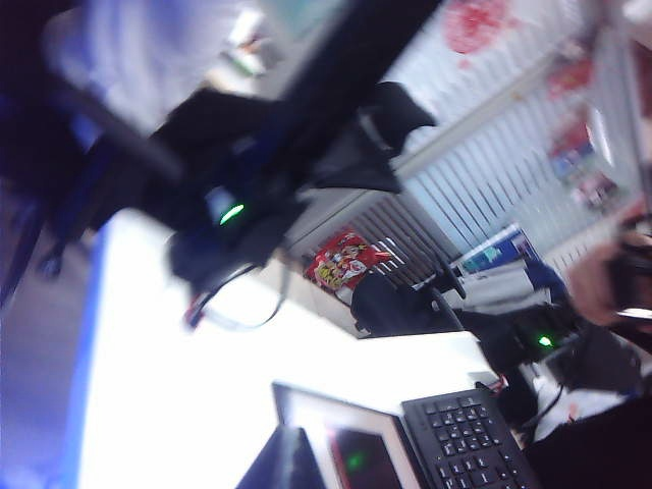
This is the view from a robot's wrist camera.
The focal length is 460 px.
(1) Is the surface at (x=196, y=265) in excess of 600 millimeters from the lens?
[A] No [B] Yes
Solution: A
